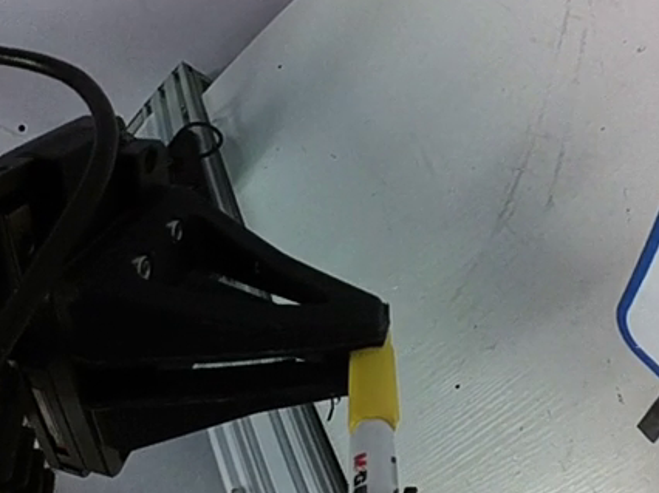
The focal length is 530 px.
<question>depth of the surface at 514,252</question>
<answer>About 0.313 m.</answer>
<question>Estimate depth: the surface at 410,25.</question>
<answer>About 0.425 m.</answer>
<question>Please report the distance between the lens and the surface at 147,260.</question>
<answer>About 0.143 m.</answer>
<question>Estimate the distance that separates the surface at 243,316 and the surface at 644,101.</question>
<answer>About 0.283 m.</answer>
<question>What's the 3D distance the surface at 364,207 to the surface at 514,252?</question>
<answer>About 0.127 m.</answer>
<question>Measure how far the surface at 410,25 and the surface at 147,260 are from each other.</question>
<answer>About 0.362 m.</answer>
<question>Which has more distance from the camera: the surface at 348,388 or the surface at 644,101?</question>
<answer>The surface at 644,101.</answer>
